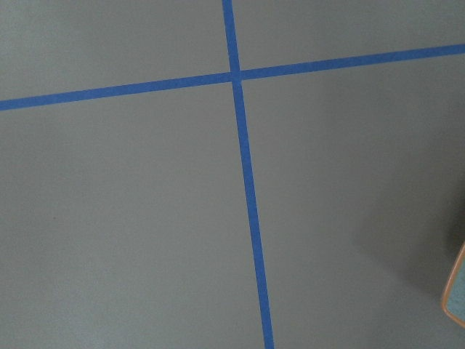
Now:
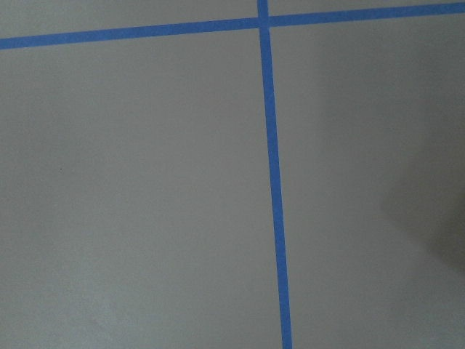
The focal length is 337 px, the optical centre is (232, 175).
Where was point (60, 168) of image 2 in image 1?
[54, 217]
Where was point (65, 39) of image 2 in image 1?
[56, 99]
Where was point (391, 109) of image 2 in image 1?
[358, 148]
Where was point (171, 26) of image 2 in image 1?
[152, 83]
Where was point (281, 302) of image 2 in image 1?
[266, 335]
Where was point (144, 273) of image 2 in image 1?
[135, 312]
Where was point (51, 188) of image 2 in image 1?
[45, 236]
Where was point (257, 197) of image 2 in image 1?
[238, 235]
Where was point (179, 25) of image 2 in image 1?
[159, 82]
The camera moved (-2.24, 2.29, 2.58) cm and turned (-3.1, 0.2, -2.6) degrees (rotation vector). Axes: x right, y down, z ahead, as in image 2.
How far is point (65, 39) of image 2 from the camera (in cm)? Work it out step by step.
In image 1: (56, 99)
Lens distortion: small
With the camera's turn undone = (56, 99) rotated by (3.1, -0.2, 2.6) degrees = (56, 71)
Parallax in y = 71 − 39 = 32 px
Pixels from centre = 71 − 175 = -104 px
Depth = (focal length × move down − pixels from centre × move ahead) / parallax = (337 × 2.29 − (-104) × 2.58) / 32 = (771.73 − (-268.32)) / 32 = 1040.05 / 32 = 32.5 cm
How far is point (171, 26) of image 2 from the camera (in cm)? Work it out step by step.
In image 1: (152, 83)
Lens distortion: small
With the camera's turn undone = (152, 83) rotated by (3.1, -0.2, 2.6) degrees = (154, 59)
Parallax in y = 59 − 26 = 33 px
Pixels from centre = 59 − 175 = -116 px
Depth = (focal length × move down − pixels from centre × move ahead) / parallax = (337 × 2.29 − (-116) × 2.58) / 33 = (771.73 − (-299.28)) / 33 = 1071.01 / 33 = 32.5 cm
